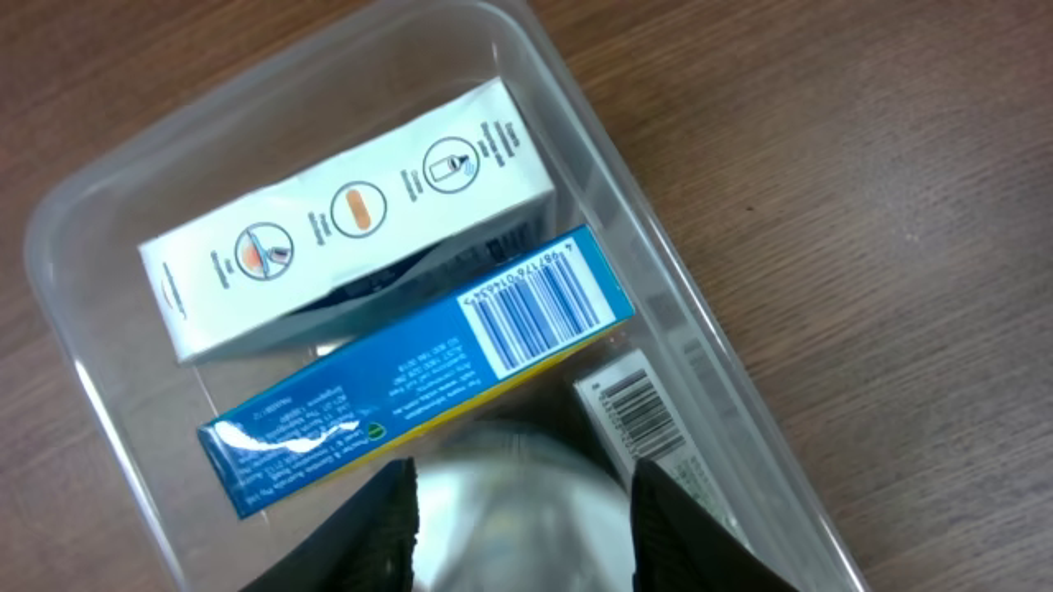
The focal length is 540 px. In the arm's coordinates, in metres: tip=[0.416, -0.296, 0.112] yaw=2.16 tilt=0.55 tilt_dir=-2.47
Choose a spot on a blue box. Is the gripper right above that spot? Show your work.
Blue box: at (403, 379)
Going straight down, the gripper lands at: (539, 414)
Gap right in the image ≈ -0.032 m
Gap up in the image ≈ 0.018 m
Image right, in the arm's axes = (cos(yaw), sin(yaw)) = (cos(2.16), sin(2.16)) = (-0.556, 0.831)
Image up, in the arm's axes = (-sin(yaw), cos(yaw)) = (-0.831, -0.556)
Move = gap right × image right + gap up × image up = -0.032 × (-0.556, 0.831) + 0.018 × (-0.831, -0.556) = (0.003, -0.037) m
Target = tip + move = (0.416, -0.296) + (0.003, -0.037) = (0.419, -0.333) m
Length of the move = √(0.003² + (-0.037)²) = 0.037 m
Lined up (within 0.02 m)? 0.037 ≥ 0.02, so no
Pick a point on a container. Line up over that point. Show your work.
Container: at (374, 71)
Going straight down, the gripper lands at: (539, 414)
Gap right in the image ≈ -0.071 m
Gap up in the image ≈ 0.142 m
Image right, in the arm's axes = (cos(yaw), sin(yaw)) = (cos(2.16), sin(2.16)) = (-0.556, 0.831)
Image up, in the arm's axes = (-sin(yaw), cos(yaw)) = (-0.831, -0.556)
Move = gap right × image right + gap up × image up = -0.071 × (-0.556, 0.831) + 0.142 × (-0.831, -0.556) = (-0.079, -0.138) m
Target = tip + move = (0.416, -0.296) + (-0.079, -0.138) = (0.337, -0.434) m
Length of the move = √((-0.079)² + (-0.138)²) = 0.159 m
Already lined up (within 0.02 m)? 0.159 ≥ 0.02, so no
